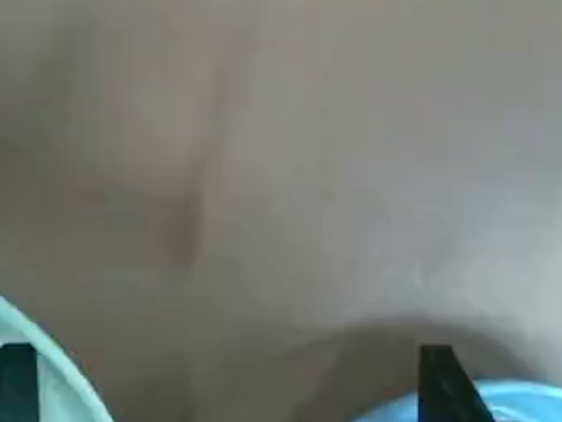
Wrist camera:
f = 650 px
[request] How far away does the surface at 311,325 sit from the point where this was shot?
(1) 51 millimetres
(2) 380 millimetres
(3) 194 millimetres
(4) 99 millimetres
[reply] 3
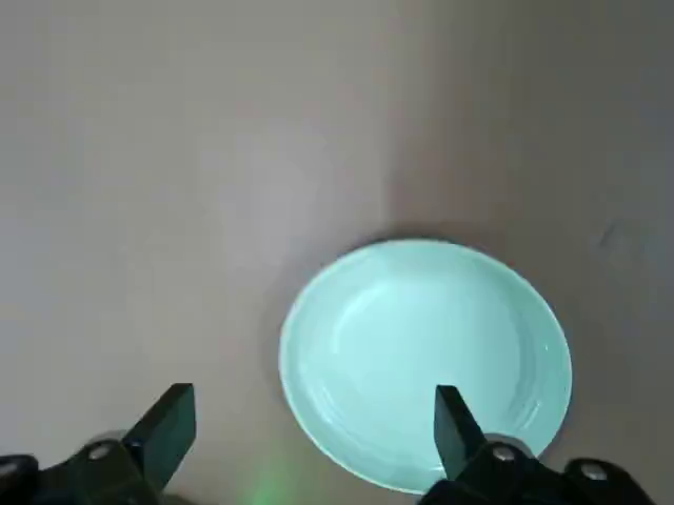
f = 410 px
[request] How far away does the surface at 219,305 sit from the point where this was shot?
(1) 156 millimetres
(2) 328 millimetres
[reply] 2
